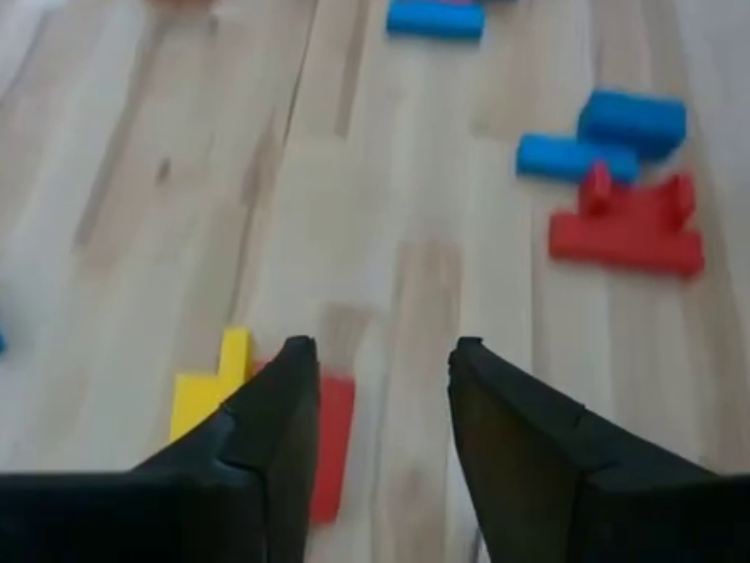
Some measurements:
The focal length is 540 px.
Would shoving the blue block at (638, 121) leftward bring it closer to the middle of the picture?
yes

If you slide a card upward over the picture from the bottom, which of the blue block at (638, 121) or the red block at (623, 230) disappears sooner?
the red block

